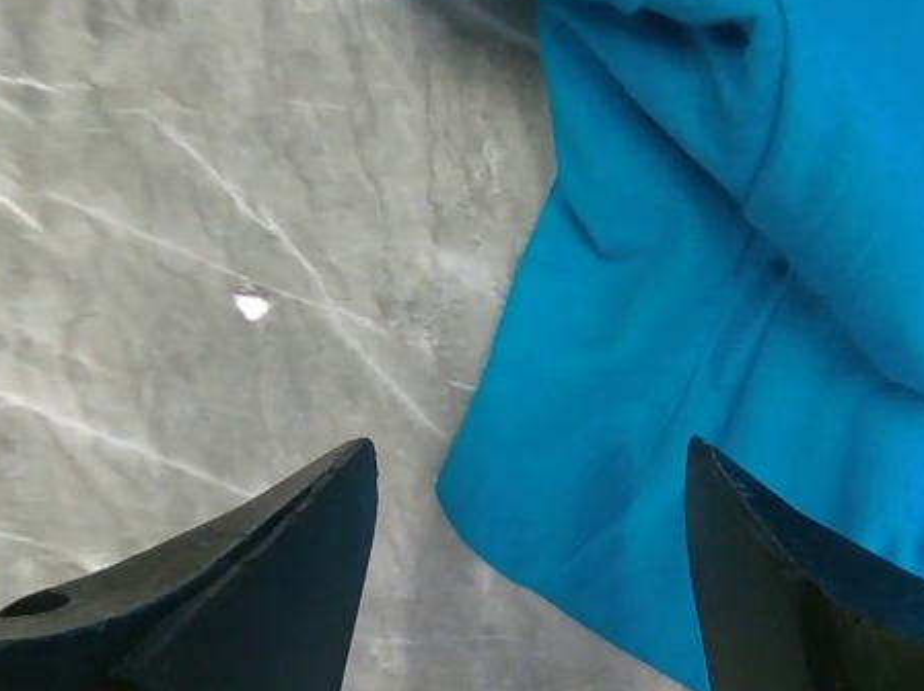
<question>What is the depth gap between the gripper fingertips and the teal cloth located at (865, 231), along the approach direction only?</question>
<answer>1.7 in</answer>
<question>gripper axis vs the teal cloth: inside 1.3 in? True or false?</question>
<answer>False</answer>
